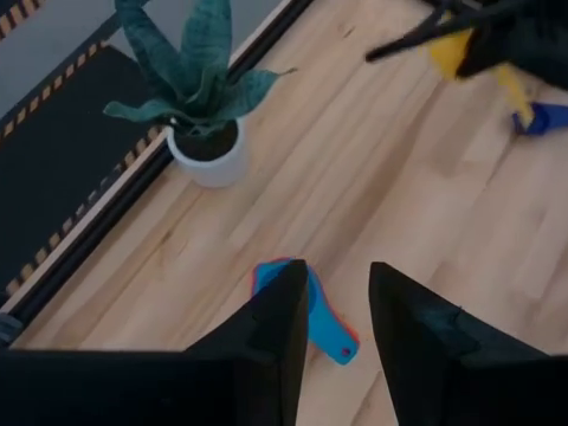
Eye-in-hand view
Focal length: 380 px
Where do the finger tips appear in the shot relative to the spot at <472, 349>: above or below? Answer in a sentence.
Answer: In the shot, the finger tips are above the spot at <472, 349>.
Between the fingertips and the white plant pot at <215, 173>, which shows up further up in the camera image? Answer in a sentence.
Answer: In the camera image, the white plant pot at <215, 173> appears further up.
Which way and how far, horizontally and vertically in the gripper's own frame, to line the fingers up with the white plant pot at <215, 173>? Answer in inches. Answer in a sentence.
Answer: Aligning the claw with the white plant pot at <215, 173> in the end effector's frame takes 5 in to the left and 2 in down.
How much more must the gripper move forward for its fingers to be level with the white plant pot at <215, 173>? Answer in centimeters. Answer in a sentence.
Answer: The remaining forward travel before the fingers are even with the white plant pot at <215, 173> is 37 cm.
